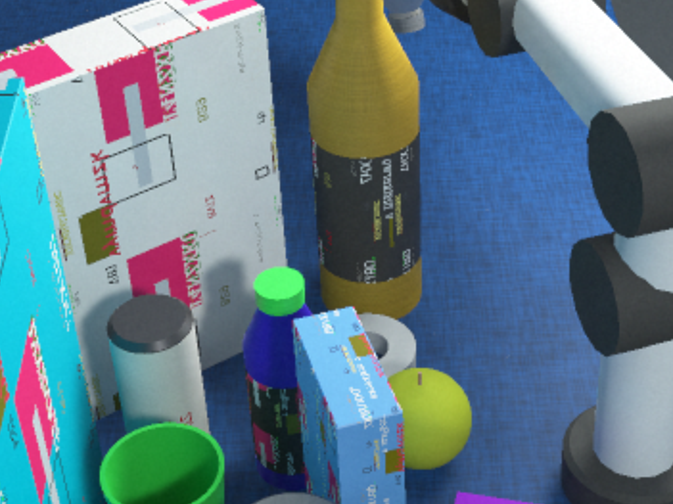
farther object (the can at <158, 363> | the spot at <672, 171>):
can at <158, 363>
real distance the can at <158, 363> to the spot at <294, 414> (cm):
9.4
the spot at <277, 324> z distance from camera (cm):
85.7
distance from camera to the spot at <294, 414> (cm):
88.9
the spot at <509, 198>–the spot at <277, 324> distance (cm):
36.5
